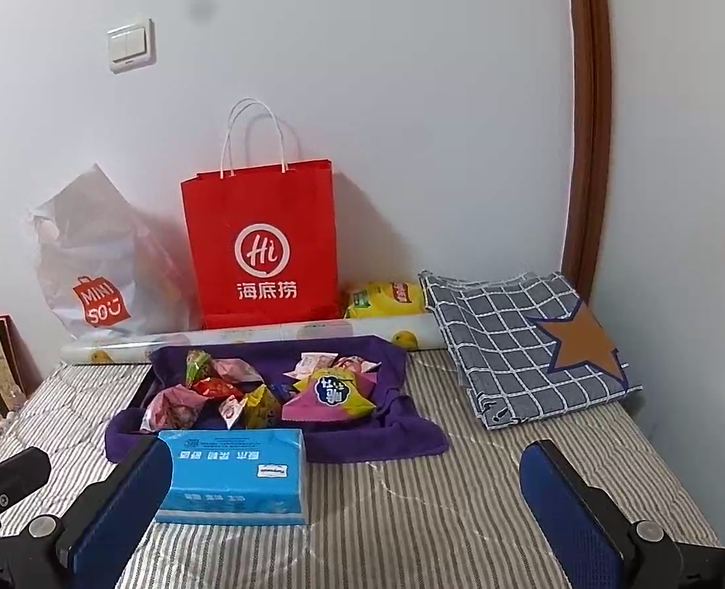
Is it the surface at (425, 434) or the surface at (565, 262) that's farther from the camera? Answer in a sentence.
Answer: Of the two, the surface at (425, 434) and the surface at (565, 262), the farther is the surface at (565, 262).
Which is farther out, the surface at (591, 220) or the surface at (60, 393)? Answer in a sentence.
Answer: Comparing the surface at (591, 220) with the surface at (60, 393), the object at greater depth is the surface at (591, 220).
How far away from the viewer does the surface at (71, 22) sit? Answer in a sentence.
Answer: The picture puts the surface at (71, 22) at a depth of 48.5 centimeters.
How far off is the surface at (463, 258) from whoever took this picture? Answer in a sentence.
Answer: The surface at (463, 258) appears at a camera distance of 75.4 centimeters.
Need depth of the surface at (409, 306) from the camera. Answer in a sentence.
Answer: The surface at (409, 306) appears at a camera distance of 68.7 centimeters.
